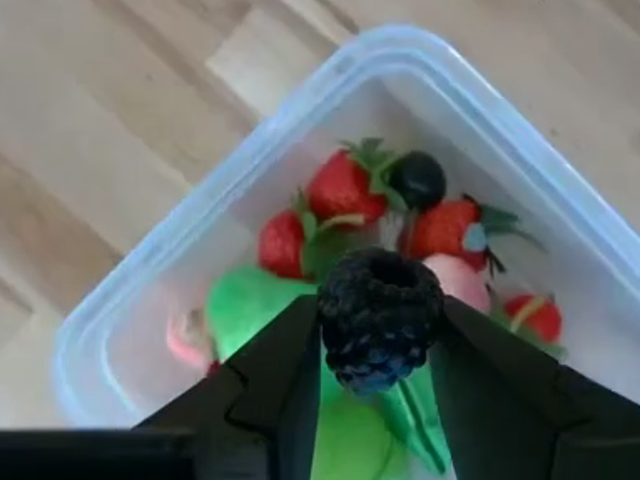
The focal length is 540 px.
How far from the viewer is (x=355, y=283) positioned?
0.098 meters

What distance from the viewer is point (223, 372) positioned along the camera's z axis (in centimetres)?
7.2

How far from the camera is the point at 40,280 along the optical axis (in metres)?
0.235

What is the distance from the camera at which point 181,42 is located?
23.1 centimetres

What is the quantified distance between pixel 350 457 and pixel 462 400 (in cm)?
12.9

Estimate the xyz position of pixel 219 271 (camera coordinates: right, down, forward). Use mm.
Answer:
(-43, 13, 233)

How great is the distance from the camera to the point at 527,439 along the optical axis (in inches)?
2.58

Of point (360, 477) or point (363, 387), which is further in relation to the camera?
point (360, 477)

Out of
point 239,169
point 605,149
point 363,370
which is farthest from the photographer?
point 605,149

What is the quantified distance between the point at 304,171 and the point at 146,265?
76mm

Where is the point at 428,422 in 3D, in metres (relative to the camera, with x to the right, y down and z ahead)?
(0.042, 0.069, 0.206)

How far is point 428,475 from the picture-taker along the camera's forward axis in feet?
0.721

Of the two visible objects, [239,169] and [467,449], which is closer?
[467,449]

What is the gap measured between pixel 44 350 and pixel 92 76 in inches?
4.71

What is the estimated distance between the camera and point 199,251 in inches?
9.15

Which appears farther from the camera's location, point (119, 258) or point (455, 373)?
point (119, 258)

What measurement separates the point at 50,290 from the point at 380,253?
0.184m

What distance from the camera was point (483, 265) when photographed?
8.60 inches

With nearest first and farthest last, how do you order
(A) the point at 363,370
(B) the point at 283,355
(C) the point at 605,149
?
(B) the point at 283,355
(A) the point at 363,370
(C) the point at 605,149

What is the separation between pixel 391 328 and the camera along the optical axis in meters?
0.095

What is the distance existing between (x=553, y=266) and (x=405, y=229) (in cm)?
6.7

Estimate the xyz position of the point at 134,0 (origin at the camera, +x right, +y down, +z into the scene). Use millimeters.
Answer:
(-79, -103, 231)

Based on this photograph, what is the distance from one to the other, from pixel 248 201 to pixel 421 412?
110 millimetres
